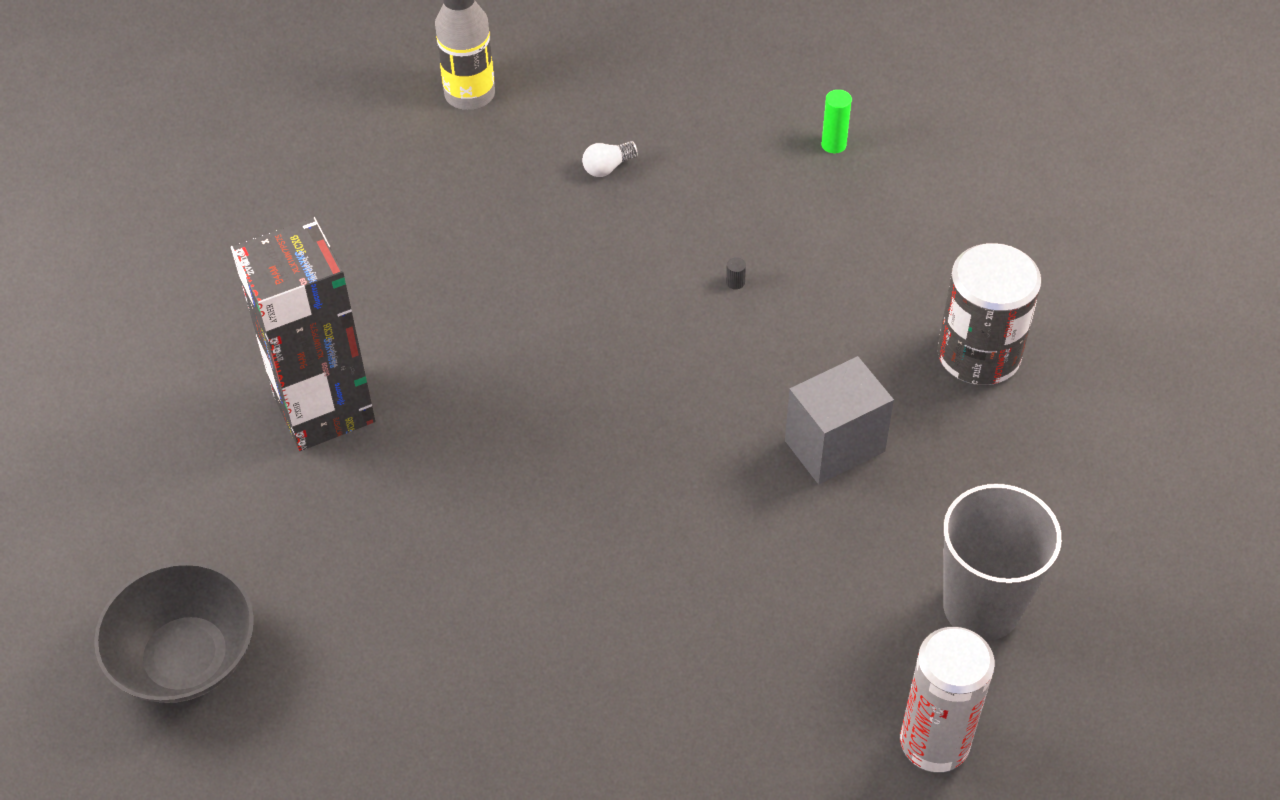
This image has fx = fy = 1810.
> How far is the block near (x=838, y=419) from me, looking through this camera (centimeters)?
147 cm
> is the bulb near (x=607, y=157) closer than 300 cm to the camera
yes
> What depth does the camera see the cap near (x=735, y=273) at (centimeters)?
164 cm
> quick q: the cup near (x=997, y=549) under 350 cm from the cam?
yes
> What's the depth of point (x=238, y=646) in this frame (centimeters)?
142 cm
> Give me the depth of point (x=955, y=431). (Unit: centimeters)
156 cm
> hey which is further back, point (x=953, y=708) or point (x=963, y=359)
point (x=963, y=359)
